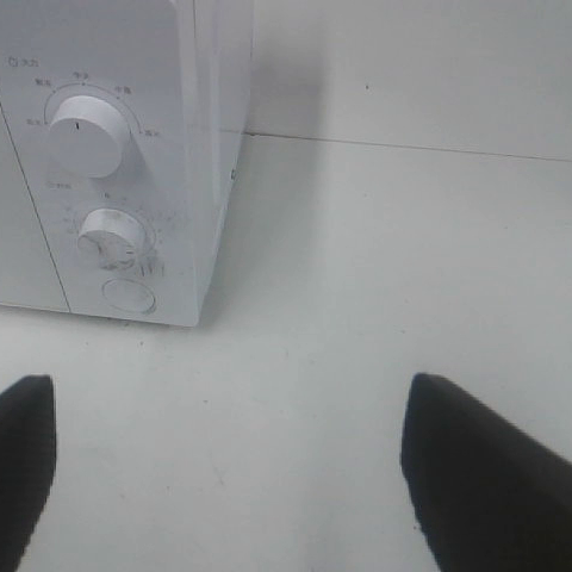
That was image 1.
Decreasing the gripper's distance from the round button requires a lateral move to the left.
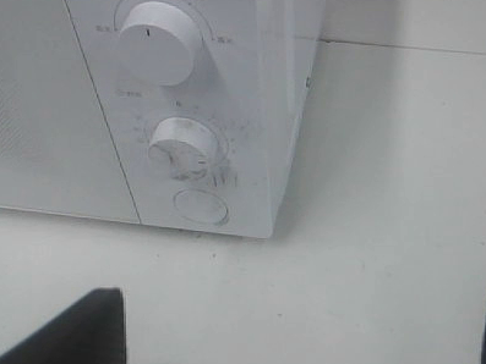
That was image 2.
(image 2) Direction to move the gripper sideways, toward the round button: left.
